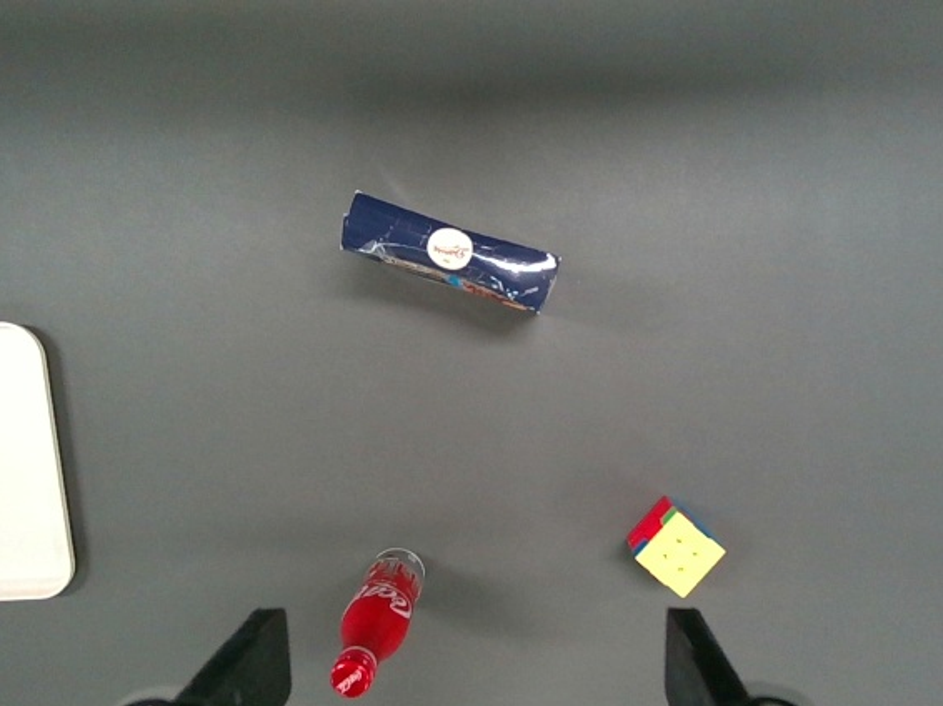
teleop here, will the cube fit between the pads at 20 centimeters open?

Yes

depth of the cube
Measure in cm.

55.5 centimeters

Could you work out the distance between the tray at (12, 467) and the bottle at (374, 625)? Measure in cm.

40.6 centimeters

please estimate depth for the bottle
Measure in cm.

48.7 centimeters

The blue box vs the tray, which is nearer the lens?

The blue box

